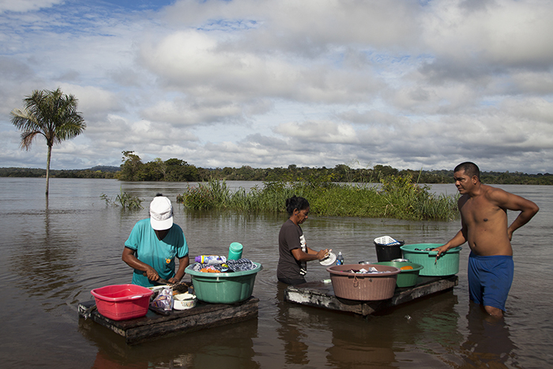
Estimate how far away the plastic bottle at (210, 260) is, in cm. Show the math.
Edges: (194, 259), (226, 259)
True span ~ 38.2 cm
Apparent span = 226 - 194 = 32 px
Focal length ~ 400 px
Distance = focal length * true span / apparent span = 400 * 38.2 / 32 = 477.5 cm
